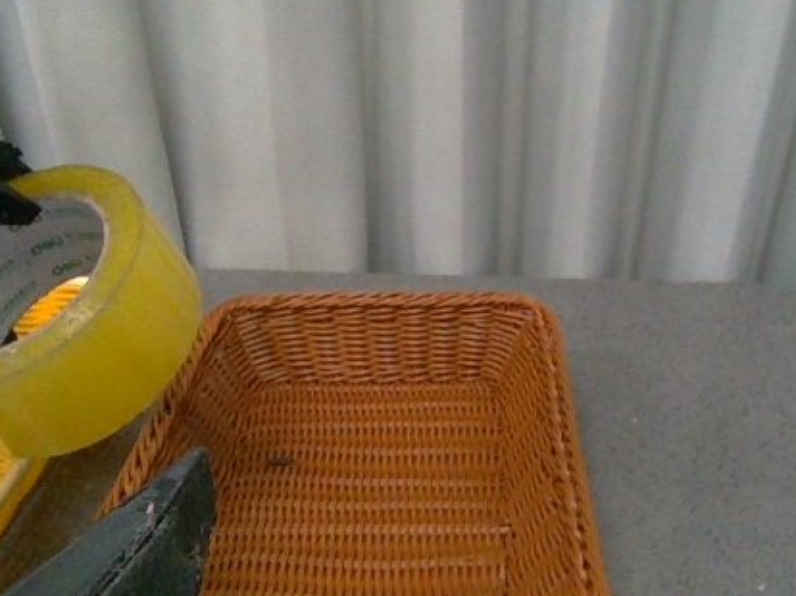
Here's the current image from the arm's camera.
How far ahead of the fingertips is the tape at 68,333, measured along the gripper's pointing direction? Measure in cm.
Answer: In the pointing direction, the distance still to close between the jaws and the tape at 68,333 is 14.2 centimetres.
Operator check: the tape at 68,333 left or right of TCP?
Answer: Relative to the gripper, the tape at 68,333 is on the left.
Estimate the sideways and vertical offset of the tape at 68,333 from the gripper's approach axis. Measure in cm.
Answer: To center the tape at 68,333 on the tool axis, the gripper moves 13.9 centimetres left and 7.1 centimetres down.
